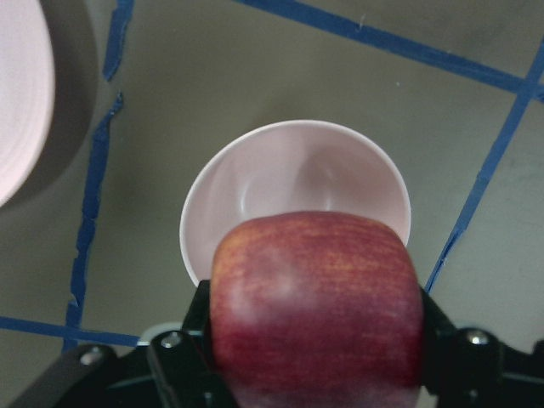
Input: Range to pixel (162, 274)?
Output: About 26.0 cm
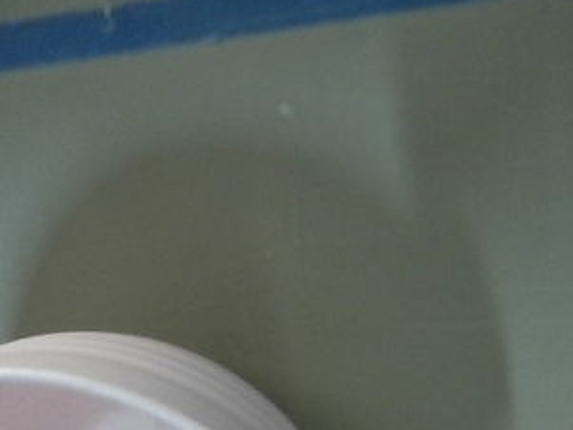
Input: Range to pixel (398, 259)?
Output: About 18.5 cm
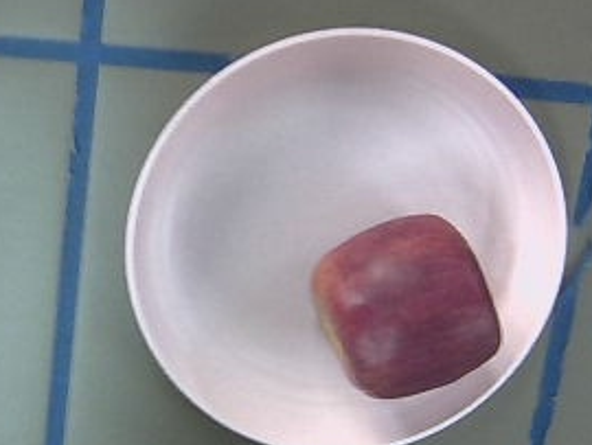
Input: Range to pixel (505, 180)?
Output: About 42.8 cm
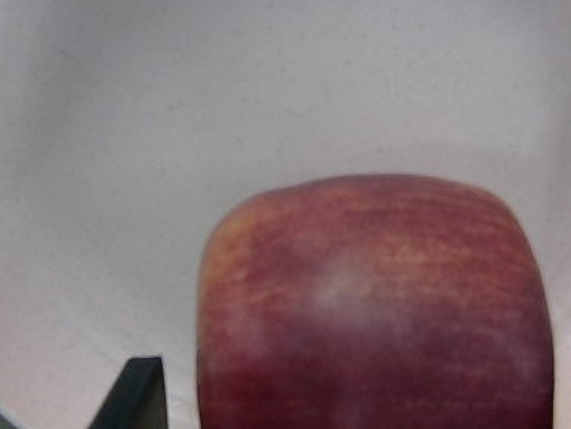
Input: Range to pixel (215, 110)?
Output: About 16.7 cm
